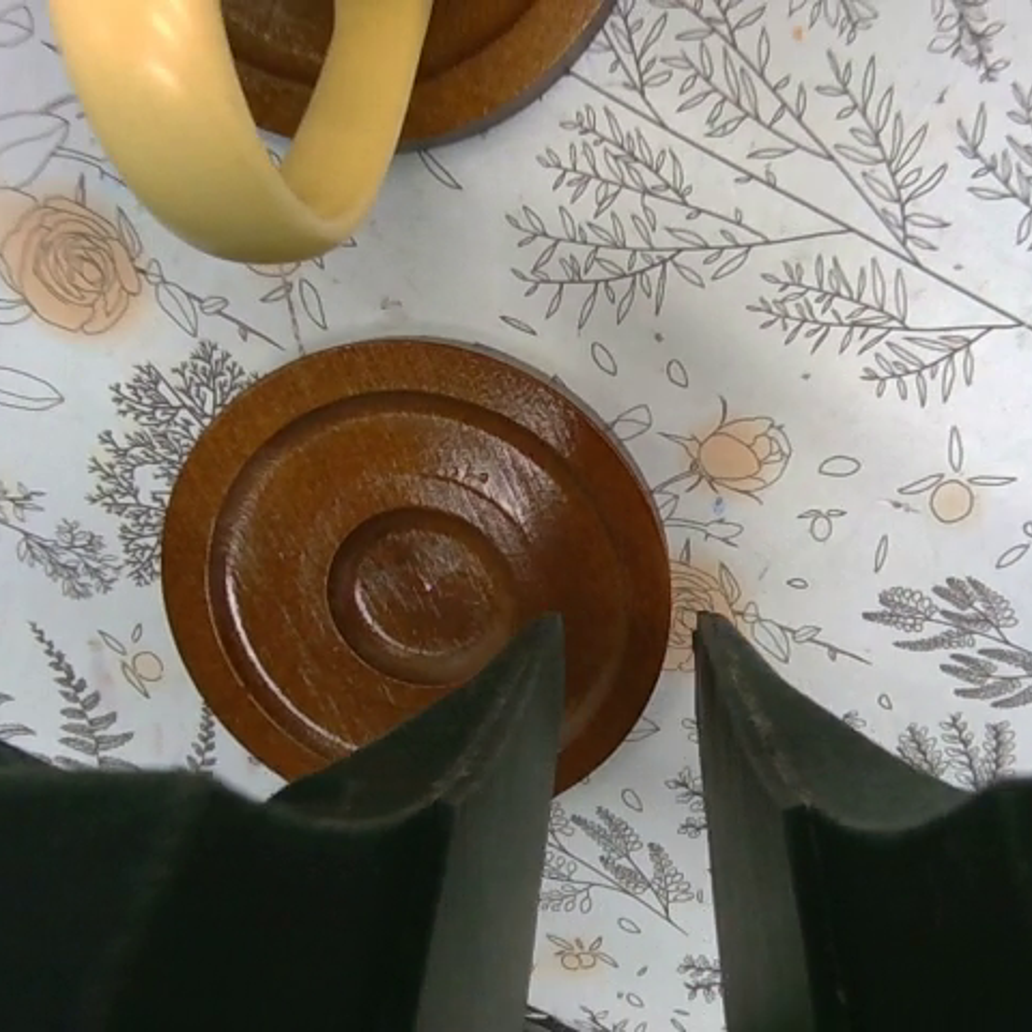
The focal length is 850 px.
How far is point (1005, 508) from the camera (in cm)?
18.1
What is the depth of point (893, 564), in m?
0.185
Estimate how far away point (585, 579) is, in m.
0.179
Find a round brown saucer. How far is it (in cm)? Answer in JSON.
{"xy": [398, 499], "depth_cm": 17.6}
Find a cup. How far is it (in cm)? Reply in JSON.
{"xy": [149, 63], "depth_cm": 6.9}
